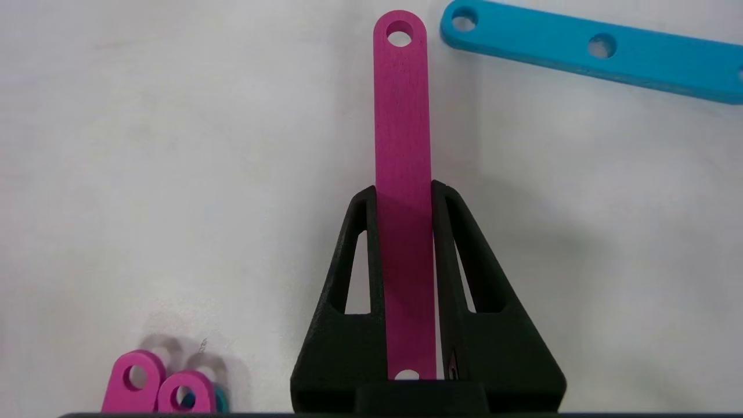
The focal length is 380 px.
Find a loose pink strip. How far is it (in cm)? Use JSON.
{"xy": [403, 145], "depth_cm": 12.8}
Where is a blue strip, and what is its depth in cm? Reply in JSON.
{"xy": [592, 53], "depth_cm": 14.2}
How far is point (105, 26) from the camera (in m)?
0.167
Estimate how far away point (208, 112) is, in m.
0.158
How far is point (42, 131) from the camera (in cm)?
16.5
